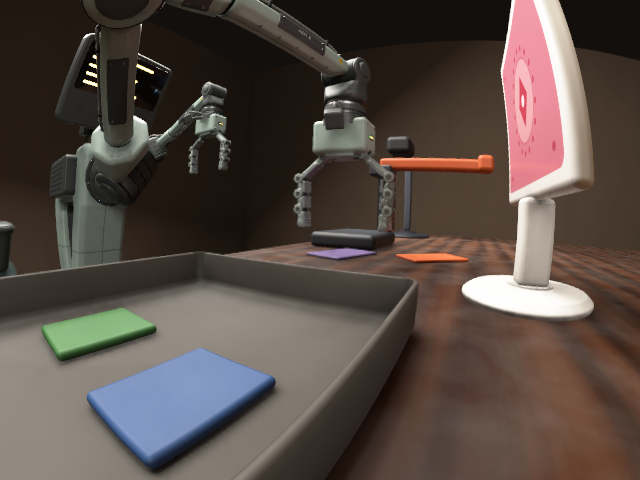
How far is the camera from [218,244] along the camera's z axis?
304.5 centimetres

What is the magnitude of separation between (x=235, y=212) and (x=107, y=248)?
2.817m

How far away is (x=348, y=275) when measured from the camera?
177 mm

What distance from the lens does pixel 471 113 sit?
2.230 meters

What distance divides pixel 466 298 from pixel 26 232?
234.2cm

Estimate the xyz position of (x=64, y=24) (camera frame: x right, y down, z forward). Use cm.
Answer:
(-190.1, -160.3, 117.4)

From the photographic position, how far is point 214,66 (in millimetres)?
2664

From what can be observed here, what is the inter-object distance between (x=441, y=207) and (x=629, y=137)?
2085mm

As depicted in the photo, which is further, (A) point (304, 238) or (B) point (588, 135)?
(A) point (304, 238)

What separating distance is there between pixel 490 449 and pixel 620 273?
0.487m

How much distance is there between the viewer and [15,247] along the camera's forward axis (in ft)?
3.964

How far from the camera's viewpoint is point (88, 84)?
402 mm

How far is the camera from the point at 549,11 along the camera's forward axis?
9.8cm

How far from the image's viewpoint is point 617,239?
5.463ft

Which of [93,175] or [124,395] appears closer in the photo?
[124,395]

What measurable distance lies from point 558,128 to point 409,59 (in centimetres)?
295.2

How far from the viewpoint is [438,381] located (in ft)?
0.338

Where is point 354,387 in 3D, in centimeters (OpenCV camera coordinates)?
(0.8, 3.5, 6.4)

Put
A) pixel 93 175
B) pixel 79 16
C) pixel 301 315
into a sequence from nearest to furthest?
pixel 301 315, pixel 93 175, pixel 79 16

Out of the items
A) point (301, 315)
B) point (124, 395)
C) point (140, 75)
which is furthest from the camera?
point (140, 75)

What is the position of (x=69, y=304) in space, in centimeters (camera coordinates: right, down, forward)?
(-15.5, 4.0, 13.4)

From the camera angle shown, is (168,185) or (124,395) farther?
(168,185)

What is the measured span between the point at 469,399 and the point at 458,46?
10.197 feet
